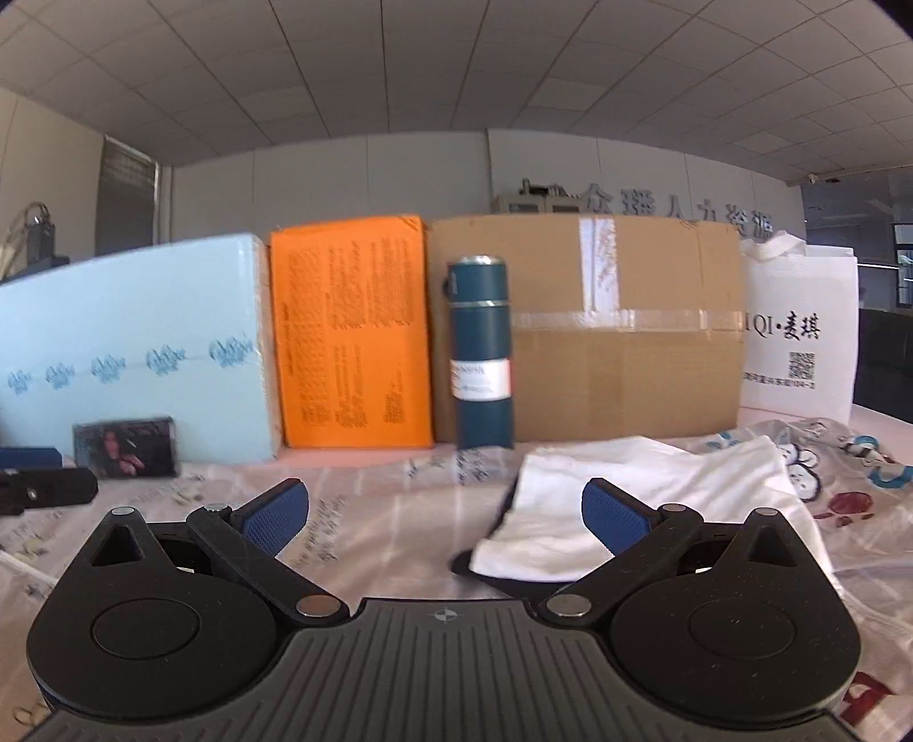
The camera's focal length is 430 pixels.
Operator: If the light blue box at (160, 331) stays put, does the white garment at (543, 542) need a nudge closer to the camera or farther from the camera to meet it?
Robot: farther
Operator: If the light blue box at (160, 331) were picked up and set down at the dark blue vacuum bottle, which way would it have moved across the image: left or right?
Robot: right
Operator: Is the light blue box at (160, 331) found to the left or right of the orange box at (350, 310) in this wrist-cam image?
Robot: left
Operator: Does the dark blue vacuum bottle have to move farther from or closer to the camera to get to the white garment at (543, 542)?
Robot: closer
Operator: In the photo, compared with the white garment at (543, 542), is the light blue box at (160, 331) down or up?
Robot: up
Operator: If the robot picked up the dark blue vacuum bottle, which way would it have to carry it in the image to reach the white garment at (543, 542), down or up?
Robot: down
Operator: The orange box at (350, 310) doesn't move. Which direction in the frame, up or down, does the white garment at (543, 542) have to travel to reach it?
Robot: up
